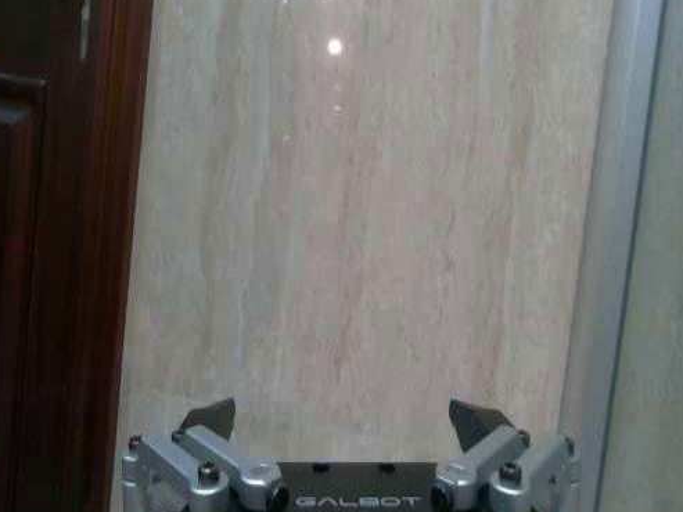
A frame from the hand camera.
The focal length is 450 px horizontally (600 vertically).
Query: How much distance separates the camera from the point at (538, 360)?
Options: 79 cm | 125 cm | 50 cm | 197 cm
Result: 50 cm
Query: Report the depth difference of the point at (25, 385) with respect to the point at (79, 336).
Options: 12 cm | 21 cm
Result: 12 cm
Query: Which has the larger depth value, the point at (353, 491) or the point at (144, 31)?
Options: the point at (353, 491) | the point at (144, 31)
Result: the point at (144, 31)
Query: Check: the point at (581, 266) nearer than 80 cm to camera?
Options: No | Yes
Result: Yes
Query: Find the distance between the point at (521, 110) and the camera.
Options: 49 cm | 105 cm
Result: 49 cm
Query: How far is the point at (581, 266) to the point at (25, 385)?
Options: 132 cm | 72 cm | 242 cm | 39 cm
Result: 72 cm
